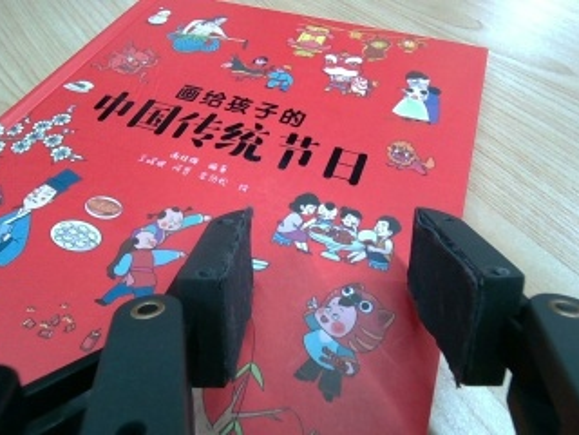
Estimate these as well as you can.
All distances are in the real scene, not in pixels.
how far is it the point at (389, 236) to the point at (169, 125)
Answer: 9.2 cm.
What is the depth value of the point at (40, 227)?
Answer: 12.5 cm.
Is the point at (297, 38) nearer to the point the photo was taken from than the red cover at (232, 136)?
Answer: No.
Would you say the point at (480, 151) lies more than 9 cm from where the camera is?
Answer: Yes.
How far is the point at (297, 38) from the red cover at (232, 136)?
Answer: 6.9 cm.
